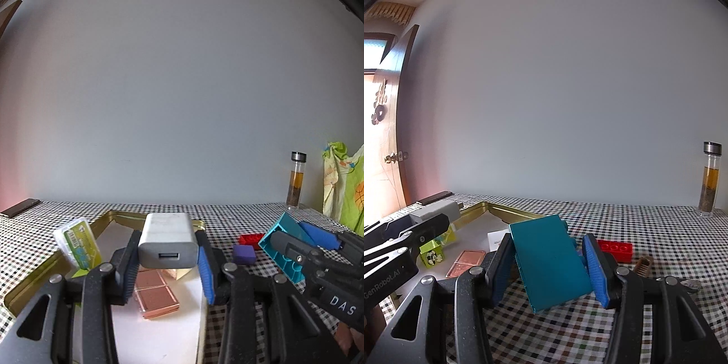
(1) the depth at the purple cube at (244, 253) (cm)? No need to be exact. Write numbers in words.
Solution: twenty-six centimetres
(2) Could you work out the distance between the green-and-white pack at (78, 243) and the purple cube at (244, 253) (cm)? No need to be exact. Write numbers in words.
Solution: twenty-six centimetres
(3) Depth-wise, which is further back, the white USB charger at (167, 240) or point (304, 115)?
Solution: point (304, 115)
